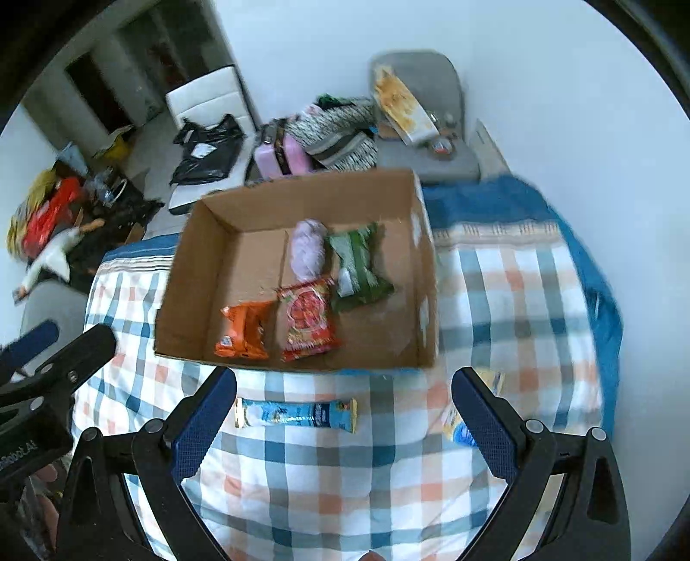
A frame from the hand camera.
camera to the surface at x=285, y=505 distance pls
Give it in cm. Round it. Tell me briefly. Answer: Looking through the camera, the surface at x=285, y=505 is about 27 cm away.
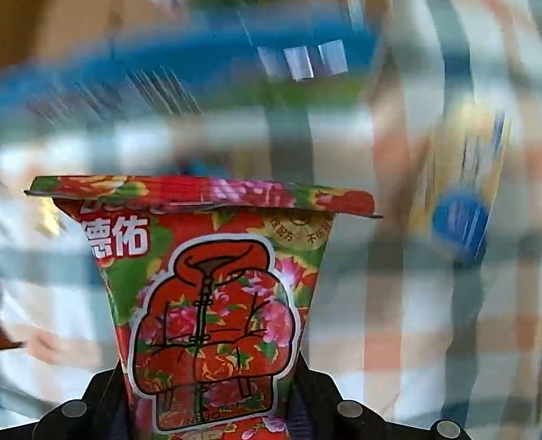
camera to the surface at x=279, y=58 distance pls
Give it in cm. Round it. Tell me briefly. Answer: Looking through the camera, the surface at x=279, y=58 is about 19 cm away.
